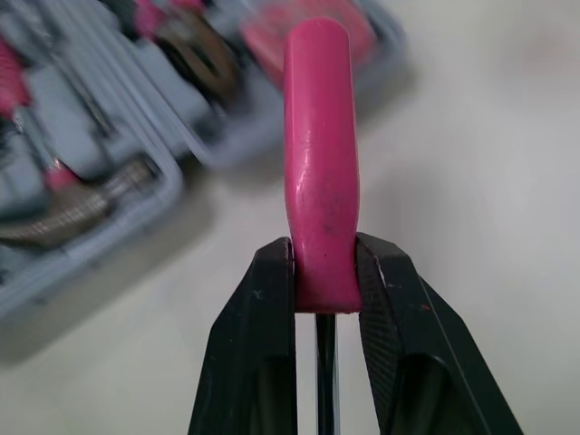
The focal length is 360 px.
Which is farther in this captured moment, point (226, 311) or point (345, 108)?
point (345, 108)

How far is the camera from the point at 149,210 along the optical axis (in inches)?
5.60

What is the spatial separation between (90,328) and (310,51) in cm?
13.3

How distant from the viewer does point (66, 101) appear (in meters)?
0.16

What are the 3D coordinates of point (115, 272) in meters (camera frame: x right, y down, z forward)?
(-0.073, 0.022, 0.147)

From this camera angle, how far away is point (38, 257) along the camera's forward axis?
13.7cm

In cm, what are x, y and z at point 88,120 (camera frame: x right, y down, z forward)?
(-9.1, -4.5, 15.9)

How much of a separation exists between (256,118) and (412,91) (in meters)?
0.08

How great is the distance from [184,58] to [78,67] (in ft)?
0.17

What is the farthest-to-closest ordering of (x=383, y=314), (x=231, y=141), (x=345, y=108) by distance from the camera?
(x=231, y=141) > (x=345, y=108) > (x=383, y=314)

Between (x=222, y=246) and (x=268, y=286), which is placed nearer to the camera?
(x=268, y=286)

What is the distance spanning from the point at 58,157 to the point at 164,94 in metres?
0.05

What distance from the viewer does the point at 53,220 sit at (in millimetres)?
140

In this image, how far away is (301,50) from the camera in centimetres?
10.6

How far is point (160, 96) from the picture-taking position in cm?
16.0

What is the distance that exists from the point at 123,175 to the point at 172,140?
25 millimetres

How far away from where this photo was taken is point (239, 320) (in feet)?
0.21

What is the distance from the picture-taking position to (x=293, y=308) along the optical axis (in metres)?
0.07

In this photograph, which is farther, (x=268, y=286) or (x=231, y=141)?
(x=231, y=141)

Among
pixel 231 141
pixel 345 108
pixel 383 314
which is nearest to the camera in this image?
pixel 383 314

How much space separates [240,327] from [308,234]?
0.109 ft

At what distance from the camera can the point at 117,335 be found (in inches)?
5.53

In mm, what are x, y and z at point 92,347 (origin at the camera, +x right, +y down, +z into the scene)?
(-78, 51, 139)
